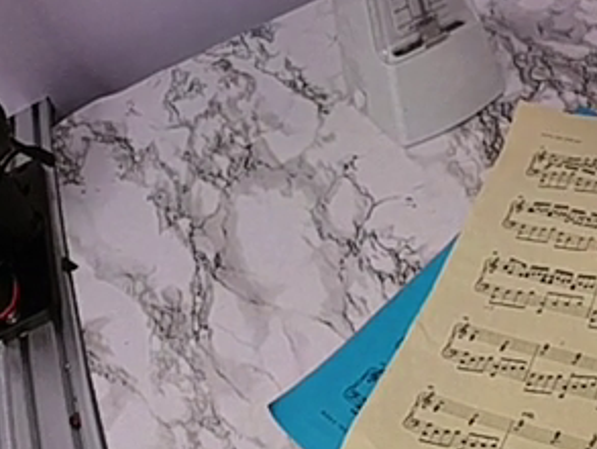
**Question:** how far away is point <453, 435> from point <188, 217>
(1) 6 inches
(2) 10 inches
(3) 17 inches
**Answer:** (2) 10 inches

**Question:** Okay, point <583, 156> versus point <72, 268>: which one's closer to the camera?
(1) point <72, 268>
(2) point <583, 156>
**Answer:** (2) point <583, 156>

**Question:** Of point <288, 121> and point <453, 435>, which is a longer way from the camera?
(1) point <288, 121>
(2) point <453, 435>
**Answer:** (1) point <288, 121>

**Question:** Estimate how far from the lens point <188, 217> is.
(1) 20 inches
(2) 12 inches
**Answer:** (1) 20 inches

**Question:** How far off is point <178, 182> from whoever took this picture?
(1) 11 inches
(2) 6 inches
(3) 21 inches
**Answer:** (3) 21 inches

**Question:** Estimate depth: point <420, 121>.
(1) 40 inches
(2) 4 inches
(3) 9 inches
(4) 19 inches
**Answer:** (4) 19 inches

